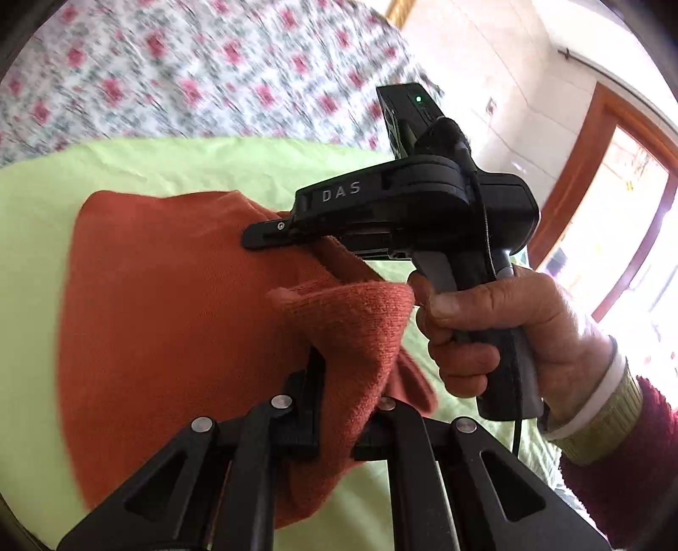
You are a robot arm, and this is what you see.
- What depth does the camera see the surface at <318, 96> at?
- Its depth is about 45.2 centimetres.
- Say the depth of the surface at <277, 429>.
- I'd say 6.9 centimetres.
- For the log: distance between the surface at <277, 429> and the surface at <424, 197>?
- Around 9.3 centimetres.
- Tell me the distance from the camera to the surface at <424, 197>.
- Roughly 8.8 centimetres.
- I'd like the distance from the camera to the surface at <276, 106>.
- Estimated at 42.1 centimetres.
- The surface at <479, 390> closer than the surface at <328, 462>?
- No.
